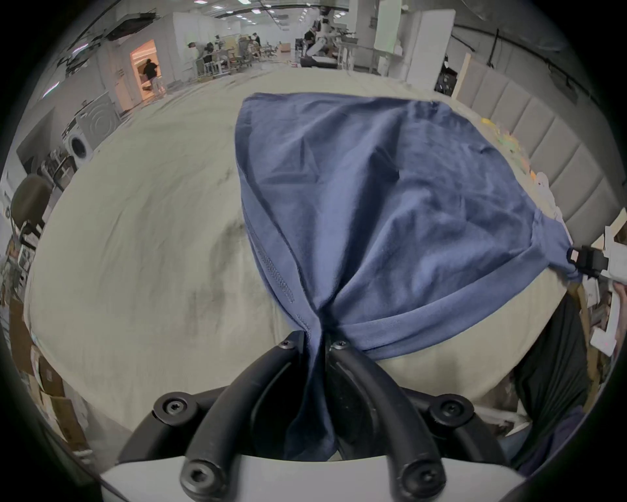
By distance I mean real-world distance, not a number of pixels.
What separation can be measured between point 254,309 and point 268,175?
12.3cm

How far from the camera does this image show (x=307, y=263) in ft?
0.416

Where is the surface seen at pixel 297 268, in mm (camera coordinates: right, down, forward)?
(-11, 11, 122)

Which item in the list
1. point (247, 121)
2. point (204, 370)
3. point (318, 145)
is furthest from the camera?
point (247, 121)

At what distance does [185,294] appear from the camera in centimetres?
11.4

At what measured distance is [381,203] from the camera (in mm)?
152

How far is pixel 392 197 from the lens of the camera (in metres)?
0.156

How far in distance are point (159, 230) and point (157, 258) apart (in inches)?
1.21

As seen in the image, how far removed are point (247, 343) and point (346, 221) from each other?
0.110 meters

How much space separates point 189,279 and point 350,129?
244mm

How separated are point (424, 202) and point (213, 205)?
193mm

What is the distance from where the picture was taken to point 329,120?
207mm

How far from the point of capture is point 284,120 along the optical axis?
0.217 meters

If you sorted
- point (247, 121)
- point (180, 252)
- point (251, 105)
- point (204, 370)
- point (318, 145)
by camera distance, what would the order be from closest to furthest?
point (204, 370) < point (180, 252) < point (318, 145) < point (247, 121) < point (251, 105)

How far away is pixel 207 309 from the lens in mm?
114

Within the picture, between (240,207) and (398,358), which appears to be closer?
(398,358)

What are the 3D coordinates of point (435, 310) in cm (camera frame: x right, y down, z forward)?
(8.5, 4.1, 10.8)

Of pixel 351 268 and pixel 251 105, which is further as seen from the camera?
pixel 251 105

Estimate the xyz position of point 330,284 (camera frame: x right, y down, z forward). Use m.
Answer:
(0.011, 0.021, 0.117)

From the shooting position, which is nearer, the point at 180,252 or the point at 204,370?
the point at 204,370

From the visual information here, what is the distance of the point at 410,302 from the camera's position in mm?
115

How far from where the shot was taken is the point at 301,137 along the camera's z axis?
18.8 centimetres

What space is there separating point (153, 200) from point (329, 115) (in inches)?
9.77
